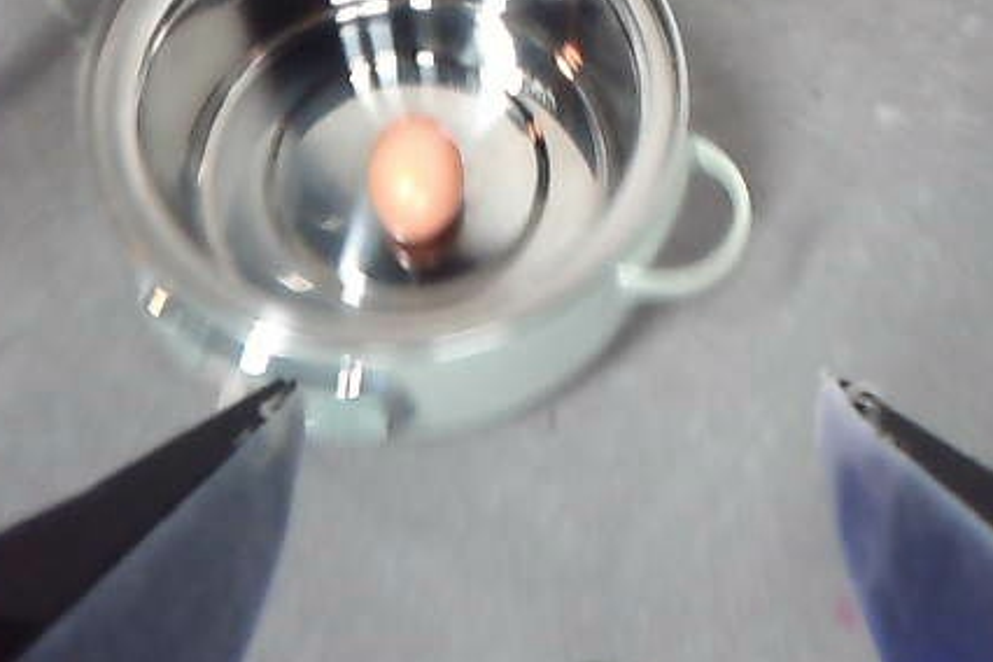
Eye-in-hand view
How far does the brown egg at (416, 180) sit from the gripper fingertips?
32.8 cm
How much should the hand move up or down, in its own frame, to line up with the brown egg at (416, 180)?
down: 8.2 cm
